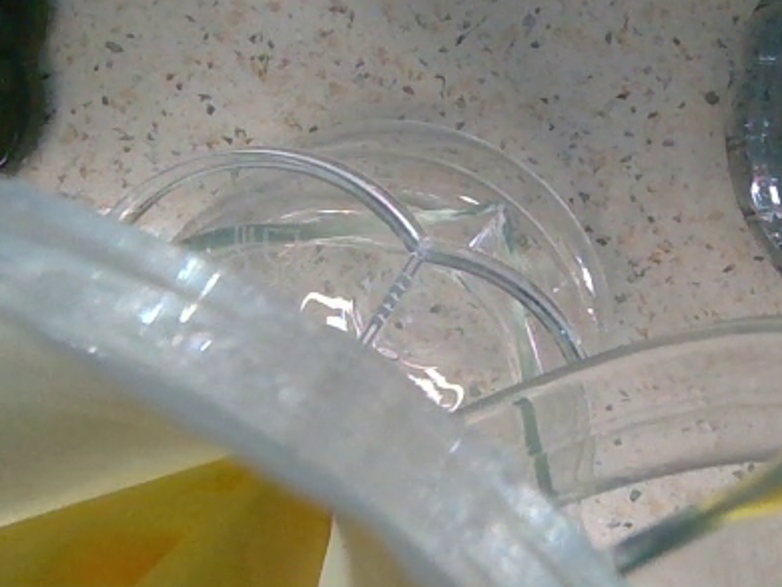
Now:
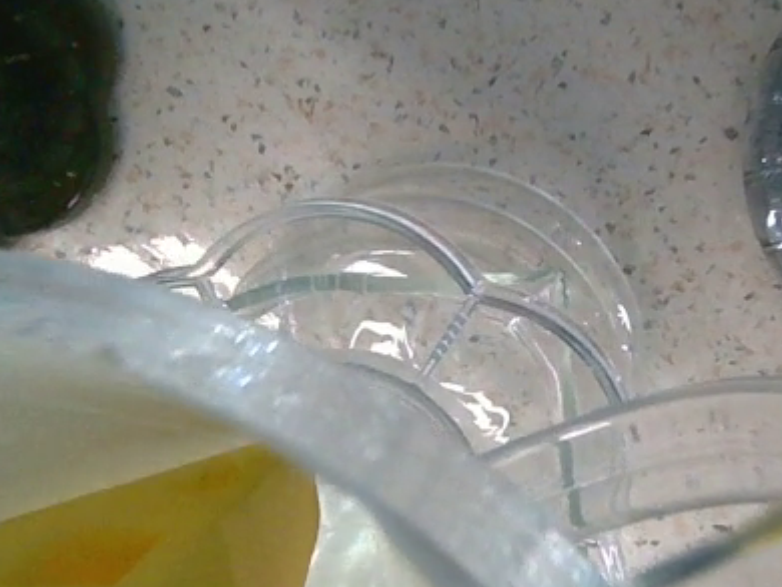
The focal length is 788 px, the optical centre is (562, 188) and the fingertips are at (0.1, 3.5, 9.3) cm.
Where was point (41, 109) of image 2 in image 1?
out of view
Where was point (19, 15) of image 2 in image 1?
out of view
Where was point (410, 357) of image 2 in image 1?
[355, 328]
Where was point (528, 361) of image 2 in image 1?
[494, 335]
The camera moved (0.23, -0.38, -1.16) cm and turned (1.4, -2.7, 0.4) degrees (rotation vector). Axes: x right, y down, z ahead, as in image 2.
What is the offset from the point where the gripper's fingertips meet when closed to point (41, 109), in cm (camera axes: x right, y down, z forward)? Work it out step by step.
In image 1: out of view, so can't triangulate
Estimated depth ≈ 21.0 cm
Right of the camera ≈ -14.1 cm
Down from the camera ≈ -2.1 cm
Offset = (right, down, depth) - fingertips = (-14.1, -2.1, 21.0) - (0.1, 3.5, 9.3) = (-14.2, -5.6, 11.7) cm
Would the fingertips close on that exact spot? no
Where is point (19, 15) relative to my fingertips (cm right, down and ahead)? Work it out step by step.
In image 1: out of view, so can't triangulate
Estimated depth ≈ 20.7 cm
Right of the camera ≈ -14.5 cm
Down from the camera ≈ -4.6 cm
Offset = (right, down, depth) - fingertips = (-14.5, -4.6, 20.7) - (0.1, 3.5, 9.3) = (-14.6, -8.1, 11.4) cm
Would the fingertips close on that exact spot? no
